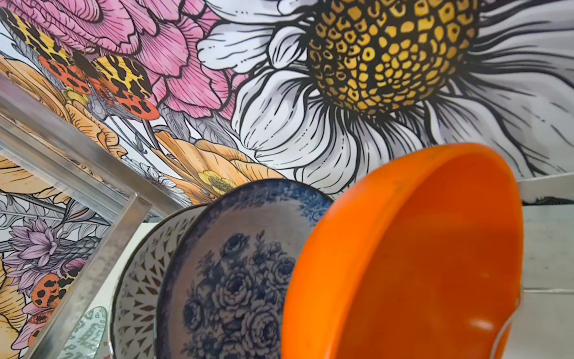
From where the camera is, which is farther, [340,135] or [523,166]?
[340,135]

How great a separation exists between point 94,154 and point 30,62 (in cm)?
24.7

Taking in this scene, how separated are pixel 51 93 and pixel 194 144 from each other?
20.0 cm

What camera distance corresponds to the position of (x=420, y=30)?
0.536 ft

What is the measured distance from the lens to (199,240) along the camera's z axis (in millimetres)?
139

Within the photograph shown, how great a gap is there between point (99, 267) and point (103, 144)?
327mm

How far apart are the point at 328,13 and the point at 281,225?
0.111 meters

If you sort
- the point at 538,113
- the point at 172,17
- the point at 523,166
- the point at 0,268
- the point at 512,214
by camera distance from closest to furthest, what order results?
the point at 512,214 < the point at 538,113 < the point at 523,166 < the point at 172,17 < the point at 0,268

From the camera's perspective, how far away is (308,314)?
0.075m

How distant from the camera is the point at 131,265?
162mm

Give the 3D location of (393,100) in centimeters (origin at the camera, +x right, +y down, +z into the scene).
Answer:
(6.7, -4.5, 20.2)

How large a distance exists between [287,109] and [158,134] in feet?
0.645

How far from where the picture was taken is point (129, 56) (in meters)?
0.293

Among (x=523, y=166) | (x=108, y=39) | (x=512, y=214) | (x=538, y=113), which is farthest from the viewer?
(x=108, y=39)

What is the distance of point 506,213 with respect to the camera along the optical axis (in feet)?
0.403

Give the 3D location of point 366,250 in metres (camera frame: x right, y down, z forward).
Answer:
(0.017, 0.015, 0.068)

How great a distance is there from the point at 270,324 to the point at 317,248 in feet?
0.383

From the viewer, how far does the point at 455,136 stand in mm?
202

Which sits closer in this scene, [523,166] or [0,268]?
[523,166]

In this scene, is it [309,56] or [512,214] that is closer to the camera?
[512,214]

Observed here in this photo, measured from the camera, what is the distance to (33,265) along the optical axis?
59.8cm

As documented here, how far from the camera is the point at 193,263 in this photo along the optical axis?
0.483 ft

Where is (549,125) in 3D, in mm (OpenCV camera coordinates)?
(143, -27, 169)
